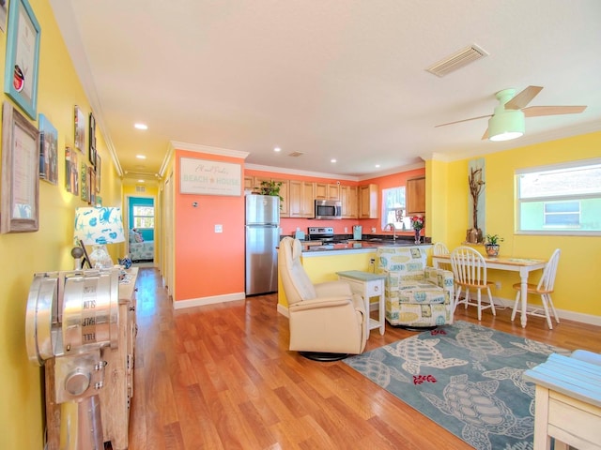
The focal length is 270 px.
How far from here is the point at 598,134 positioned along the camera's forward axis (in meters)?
3.43

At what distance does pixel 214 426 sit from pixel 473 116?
3.92m

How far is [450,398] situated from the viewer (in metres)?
1.98

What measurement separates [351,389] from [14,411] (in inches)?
74.9

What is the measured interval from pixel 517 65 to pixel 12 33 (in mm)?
3052

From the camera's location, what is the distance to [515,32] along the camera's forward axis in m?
1.77

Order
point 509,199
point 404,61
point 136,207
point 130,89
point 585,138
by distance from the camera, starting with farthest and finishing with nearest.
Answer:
1. point 136,207
2. point 509,199
3. point 585,138
4. point 130,89
5. point 404,61

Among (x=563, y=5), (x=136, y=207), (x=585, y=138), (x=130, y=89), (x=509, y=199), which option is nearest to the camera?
(x=563, y=5)

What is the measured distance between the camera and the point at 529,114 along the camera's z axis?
2523mm

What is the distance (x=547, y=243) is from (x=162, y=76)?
17.0ft

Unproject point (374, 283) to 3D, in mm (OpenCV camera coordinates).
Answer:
(849, 676, 3131)

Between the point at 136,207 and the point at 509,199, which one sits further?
the point at 136,207

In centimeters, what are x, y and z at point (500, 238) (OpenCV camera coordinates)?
(320, 22, 435)

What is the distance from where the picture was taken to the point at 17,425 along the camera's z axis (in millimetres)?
1046

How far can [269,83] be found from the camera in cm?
243

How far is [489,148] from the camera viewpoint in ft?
14.4

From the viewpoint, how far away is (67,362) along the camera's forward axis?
103cm

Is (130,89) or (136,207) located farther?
(136,207)

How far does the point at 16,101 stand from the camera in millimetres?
1077

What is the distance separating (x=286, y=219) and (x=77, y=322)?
207 inches

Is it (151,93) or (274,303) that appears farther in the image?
(274,303)

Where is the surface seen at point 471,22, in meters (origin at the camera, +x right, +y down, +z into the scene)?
(1.07, -1.26, 1.70)

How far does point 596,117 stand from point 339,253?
11.4 ft
